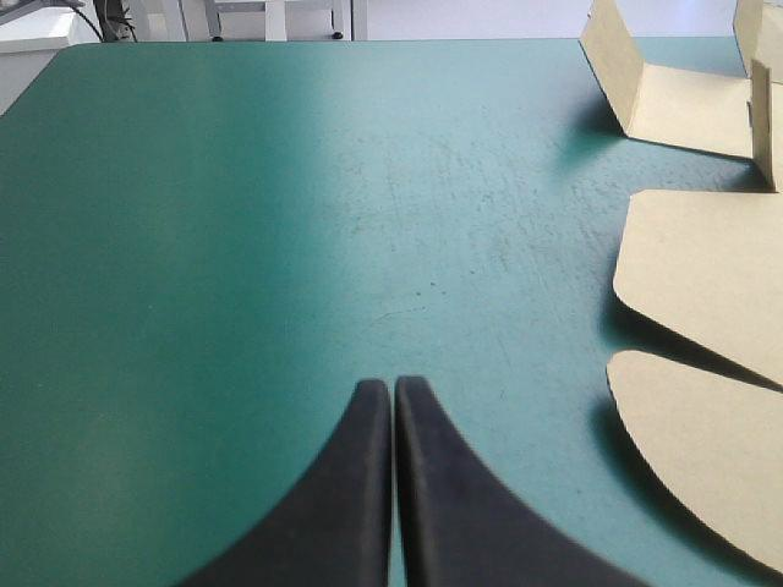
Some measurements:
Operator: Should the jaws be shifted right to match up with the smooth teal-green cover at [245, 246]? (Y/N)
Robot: N
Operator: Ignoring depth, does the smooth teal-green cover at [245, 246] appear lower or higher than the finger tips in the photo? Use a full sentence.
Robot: In the photo, the smooth teal-green cover at [245, 246] appears higher than the finger tips.
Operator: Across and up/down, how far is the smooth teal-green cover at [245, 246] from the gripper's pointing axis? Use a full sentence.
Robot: To center the smooth teal-green cover at [245, 246] on the tool axis, the gripper moves 9.9 cm left and 7.0 cm down.
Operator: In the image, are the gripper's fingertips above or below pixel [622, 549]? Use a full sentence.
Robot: The gripper's fingertips appear above pixel [622, 549] in the image.
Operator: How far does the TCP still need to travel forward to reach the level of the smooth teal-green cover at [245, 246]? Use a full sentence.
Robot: Along where the gripper points, the separation between its tips and the smooth teal-green cover at [245, 246] is 30.7 cm.
